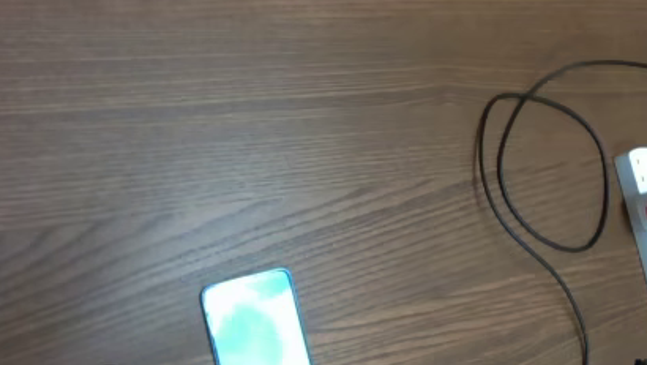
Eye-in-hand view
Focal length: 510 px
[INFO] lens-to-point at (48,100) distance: 43.4 centimetres
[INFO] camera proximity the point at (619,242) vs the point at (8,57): the point at (8,57)
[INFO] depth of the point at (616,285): 58.6 centimetres
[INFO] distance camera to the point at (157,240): 43.2 centimetres
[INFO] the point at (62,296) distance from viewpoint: 40.3 centimetres
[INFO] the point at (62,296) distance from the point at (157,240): 7.7 centimetres
